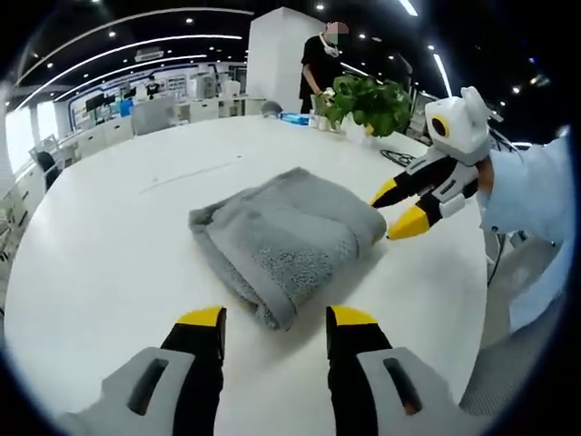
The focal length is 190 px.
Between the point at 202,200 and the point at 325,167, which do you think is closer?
the point at 202,200

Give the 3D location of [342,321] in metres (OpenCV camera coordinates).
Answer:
(0.030, 0.051, 0.087)

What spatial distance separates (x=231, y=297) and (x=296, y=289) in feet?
0.232

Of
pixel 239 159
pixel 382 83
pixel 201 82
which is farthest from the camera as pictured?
pixel 201 82

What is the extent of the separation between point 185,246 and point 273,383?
0.180 metres

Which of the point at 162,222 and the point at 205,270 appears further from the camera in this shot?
the point at 162,222

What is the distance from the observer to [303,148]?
0.539m

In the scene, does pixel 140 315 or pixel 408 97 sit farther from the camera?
pixel 408 97

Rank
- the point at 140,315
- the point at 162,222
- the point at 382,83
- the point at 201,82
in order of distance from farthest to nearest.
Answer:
1. the point at 201,82
2. the point at 382,83
3. the point at 162,222
4. the point at 140,315

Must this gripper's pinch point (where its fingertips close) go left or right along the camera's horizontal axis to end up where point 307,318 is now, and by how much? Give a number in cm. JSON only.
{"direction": "right", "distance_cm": 2.5}

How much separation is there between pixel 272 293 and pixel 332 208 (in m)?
0.126

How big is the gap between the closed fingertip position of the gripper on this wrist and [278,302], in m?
0.010

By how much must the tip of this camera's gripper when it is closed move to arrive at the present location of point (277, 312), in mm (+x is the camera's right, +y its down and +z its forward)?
(-2, 15, 4)

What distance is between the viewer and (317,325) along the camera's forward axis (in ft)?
0.515

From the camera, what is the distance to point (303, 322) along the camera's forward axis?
160mm

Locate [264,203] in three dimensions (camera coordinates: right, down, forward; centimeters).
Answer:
(-2.2, -2.2, 22.2)

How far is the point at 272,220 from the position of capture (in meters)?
0.197

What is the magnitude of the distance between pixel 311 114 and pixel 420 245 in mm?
777

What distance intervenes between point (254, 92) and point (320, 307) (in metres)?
4.142

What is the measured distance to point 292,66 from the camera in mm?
2634

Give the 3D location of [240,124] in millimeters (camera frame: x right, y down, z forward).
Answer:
(-190, -424, 754)

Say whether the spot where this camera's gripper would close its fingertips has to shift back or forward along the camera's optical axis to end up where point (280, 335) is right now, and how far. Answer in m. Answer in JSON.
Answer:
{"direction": "forward", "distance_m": 0.023}

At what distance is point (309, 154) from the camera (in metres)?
0.497

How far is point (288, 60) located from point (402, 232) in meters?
3.704

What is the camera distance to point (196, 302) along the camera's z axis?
161 mm

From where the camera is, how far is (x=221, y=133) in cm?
62.1

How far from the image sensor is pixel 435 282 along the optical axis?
0.195 metres
